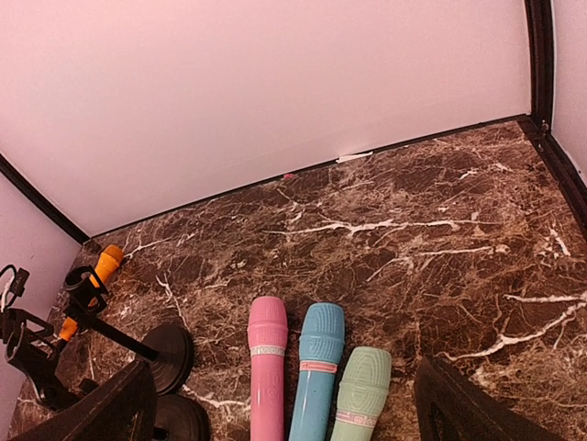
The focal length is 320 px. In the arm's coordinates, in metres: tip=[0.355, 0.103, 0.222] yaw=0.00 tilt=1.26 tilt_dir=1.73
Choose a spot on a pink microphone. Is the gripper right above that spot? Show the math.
Pink microphone: at (268, 319)
Going straight down, the gripper lands at: (387, 430)
Error right in the picture ≈ -0.103 m
Error up in the picture ≈ 0.124 m
Picture right, in the arm's axes = (cos(yaw), sin(yaw)) = (cos(0.00), sin(0.00)) = (1.000, 0.000)
Picture up, in the arm's axes = (-sin(yaw), cos(yaw)) = (0.000, 1.000)
Move = error right × picture right + error up × picture up = -0.103 × (1.000, 0.000) + 0.124 × (0.000, 1.000) = (-0.103, 0.124) m
Goal = tip + move = (0.355, 0.103) + (-0.103, 0.124) = (0.252, 0.227) m
Length of the move = √((-0.103)² + 0.124²) = 0.161 m
Lined up (within 0.02 m)? 0.161 ≥ 0.02, so no
